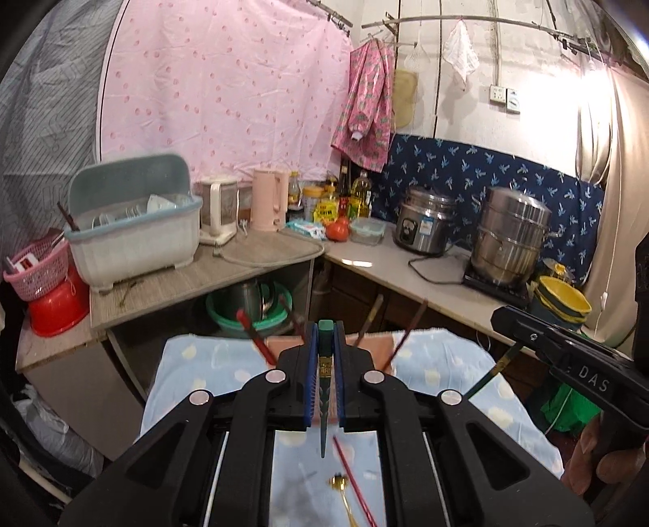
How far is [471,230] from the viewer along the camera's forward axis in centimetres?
109.3

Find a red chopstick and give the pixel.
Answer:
[353,482]

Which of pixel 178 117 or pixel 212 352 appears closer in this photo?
pixel 212 352

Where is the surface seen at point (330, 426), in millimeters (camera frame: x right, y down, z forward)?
(9, 270, 352)

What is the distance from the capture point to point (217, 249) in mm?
731

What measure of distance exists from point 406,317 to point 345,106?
1.045m

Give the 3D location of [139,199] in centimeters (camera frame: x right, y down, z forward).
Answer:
(-59.9, -20.6, 62.5)

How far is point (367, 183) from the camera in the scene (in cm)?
116.2

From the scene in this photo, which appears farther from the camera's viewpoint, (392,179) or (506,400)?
(392,179)

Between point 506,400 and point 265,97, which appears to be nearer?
point 506,400

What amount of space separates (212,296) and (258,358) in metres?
0.563

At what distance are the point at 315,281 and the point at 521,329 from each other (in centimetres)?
100.8

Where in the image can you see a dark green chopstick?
(323,405)

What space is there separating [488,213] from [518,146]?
580 mm

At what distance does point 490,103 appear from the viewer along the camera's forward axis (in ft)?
2.858

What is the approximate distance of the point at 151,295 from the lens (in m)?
0.503

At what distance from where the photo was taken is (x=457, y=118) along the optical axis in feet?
3.357

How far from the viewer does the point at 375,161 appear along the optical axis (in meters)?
1.268

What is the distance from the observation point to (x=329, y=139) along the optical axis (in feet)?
4.040
